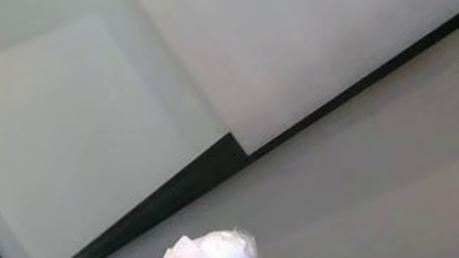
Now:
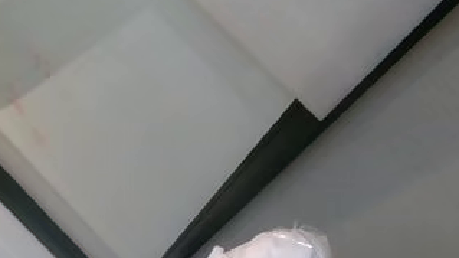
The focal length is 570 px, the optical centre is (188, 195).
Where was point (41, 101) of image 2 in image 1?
out of view
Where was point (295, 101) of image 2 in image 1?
[228, 134]
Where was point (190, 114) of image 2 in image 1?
[129, 127]
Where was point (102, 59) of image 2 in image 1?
[53, 60]
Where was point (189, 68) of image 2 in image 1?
[136, 86]
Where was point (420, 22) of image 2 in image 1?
[343, 90]
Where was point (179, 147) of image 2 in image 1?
[112, 155]
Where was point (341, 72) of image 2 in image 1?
[273, 118]
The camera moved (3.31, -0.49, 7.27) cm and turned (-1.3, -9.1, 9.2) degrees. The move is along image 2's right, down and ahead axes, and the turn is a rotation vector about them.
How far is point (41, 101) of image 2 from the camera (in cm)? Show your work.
Same point in image 1: out of view, so can't triangulate
Depth by eye ~ 146.8 cm
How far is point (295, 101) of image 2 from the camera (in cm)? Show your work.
Same point in image 1: (228, 134)
Lens distortion: small
Corrected for the turn = (228, 134) rotated by (1.3, 9.1, -9.2) degrees = (309, 106)
Parallax in x = 309 - 295 = 14 px
Pixels from centre = 309 - 188 = 121 px
Depth = (focal length * move right - pixels from centre * move ahead) / parallax = (570 * 3.31 - 121 * 7.27) / 14 = (1886.7 - 879.67) / 14 = 1007.03 / 14 = 71.9 cm
